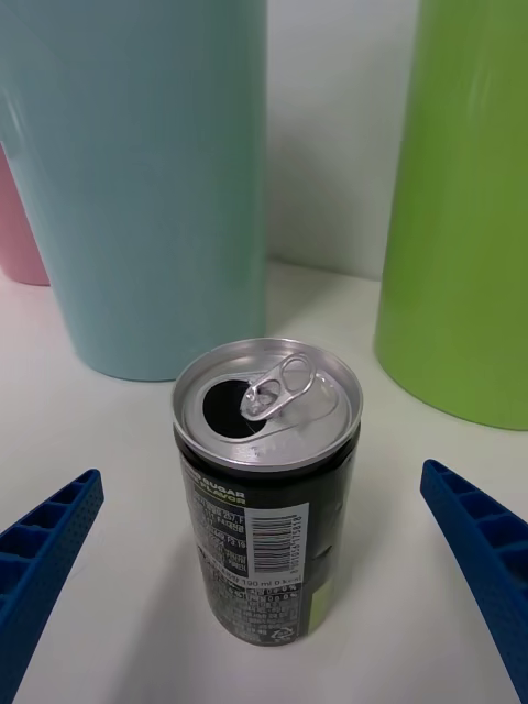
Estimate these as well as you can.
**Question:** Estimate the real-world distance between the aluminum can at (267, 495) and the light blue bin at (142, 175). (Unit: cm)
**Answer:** I get 17.2 cm.

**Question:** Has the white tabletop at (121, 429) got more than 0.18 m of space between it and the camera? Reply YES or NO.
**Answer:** YES

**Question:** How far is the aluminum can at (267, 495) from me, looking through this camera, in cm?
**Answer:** The depth is 10.2 cm.

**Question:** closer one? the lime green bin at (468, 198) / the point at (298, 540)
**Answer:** Pretty sure it's the point at (298, 540).

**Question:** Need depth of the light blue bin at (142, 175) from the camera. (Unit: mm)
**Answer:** About 210 mm from the camera.

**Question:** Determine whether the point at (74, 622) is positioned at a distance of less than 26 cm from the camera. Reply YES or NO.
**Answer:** YES

